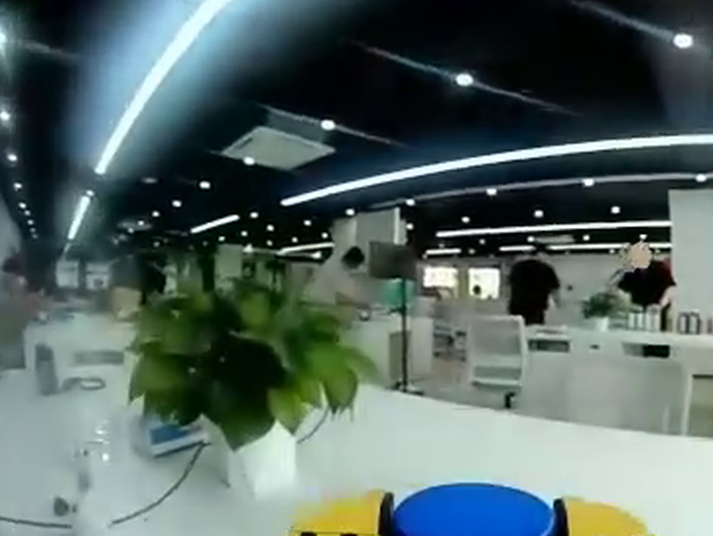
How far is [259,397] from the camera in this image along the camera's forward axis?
0.504 meters

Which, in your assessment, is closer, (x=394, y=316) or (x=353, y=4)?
(x=353, y=4)

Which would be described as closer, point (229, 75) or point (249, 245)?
point (229, 75)

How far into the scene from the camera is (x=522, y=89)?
2.921 m

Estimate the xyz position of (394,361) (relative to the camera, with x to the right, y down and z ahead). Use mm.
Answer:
(358, 907, 4004)

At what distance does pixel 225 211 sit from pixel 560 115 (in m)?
4.341

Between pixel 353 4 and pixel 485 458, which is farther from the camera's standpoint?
pixel 353 4

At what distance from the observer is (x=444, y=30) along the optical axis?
2.455 metres

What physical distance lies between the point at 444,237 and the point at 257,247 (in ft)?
7.940

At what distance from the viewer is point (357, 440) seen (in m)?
0.826

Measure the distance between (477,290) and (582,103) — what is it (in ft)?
8.007

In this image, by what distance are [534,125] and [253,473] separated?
3638 mm

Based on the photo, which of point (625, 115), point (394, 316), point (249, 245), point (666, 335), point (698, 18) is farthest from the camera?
point (249, 245)

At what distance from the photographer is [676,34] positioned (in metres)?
1.827

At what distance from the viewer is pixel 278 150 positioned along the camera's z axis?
4070 mm

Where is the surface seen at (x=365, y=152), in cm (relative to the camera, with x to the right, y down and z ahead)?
(5.4, -118.4, 424.2)

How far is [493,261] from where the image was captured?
463.4 centimetres

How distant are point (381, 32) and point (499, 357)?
239.5 centimetres

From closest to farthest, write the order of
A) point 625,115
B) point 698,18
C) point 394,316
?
point 698,18 < point 625,115 < point 394,316

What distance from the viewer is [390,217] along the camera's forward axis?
4777 millimetres

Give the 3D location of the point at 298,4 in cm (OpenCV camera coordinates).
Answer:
(-49.9, -169.4, 235.2)

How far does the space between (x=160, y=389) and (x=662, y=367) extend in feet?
3.317

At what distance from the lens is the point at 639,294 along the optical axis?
120.02 inches
